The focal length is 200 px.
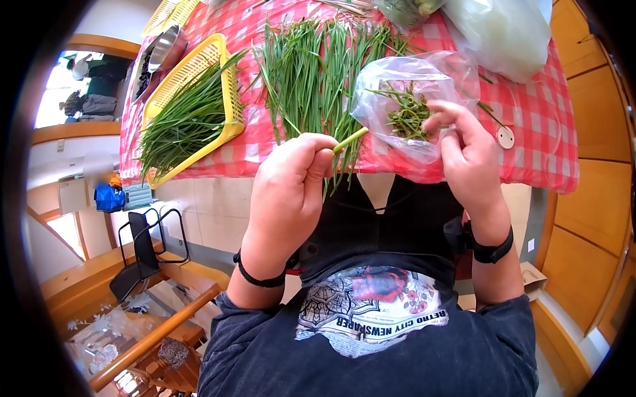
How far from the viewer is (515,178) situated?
10.41 inches

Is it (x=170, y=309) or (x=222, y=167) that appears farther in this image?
(x=170, y=309)

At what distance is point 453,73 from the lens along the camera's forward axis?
0.825ft

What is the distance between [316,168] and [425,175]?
194mm

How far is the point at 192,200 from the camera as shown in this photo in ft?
4.394

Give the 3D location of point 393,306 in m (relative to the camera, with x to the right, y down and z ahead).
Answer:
(0.086, 0.170, 0.276)

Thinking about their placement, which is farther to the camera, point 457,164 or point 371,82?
point 371,82

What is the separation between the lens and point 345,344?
0.212m

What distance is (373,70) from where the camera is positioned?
23.7 centimetres

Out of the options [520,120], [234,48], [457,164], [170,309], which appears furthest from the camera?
[170,309]

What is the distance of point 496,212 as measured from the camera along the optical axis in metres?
0.189

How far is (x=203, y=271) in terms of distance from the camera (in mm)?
1258

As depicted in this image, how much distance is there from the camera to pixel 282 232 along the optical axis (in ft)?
0.587

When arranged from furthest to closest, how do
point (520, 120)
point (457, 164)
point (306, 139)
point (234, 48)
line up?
1. point (234, 48)
2. point (520, 120)
3. point (457, 164)
4. point (306, 139)

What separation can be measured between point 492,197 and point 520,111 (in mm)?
232

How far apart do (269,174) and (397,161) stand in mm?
205

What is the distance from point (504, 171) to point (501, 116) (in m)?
0.098

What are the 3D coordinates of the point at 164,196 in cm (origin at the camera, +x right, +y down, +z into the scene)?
(-166.8, -1.1, 142.3)

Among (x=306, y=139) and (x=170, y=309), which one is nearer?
(x=306, y=139)

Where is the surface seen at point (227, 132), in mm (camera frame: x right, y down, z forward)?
(-171, -100, 268)

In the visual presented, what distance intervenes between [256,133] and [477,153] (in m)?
0.346

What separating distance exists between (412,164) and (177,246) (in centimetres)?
210.4

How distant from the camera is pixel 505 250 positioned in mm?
200
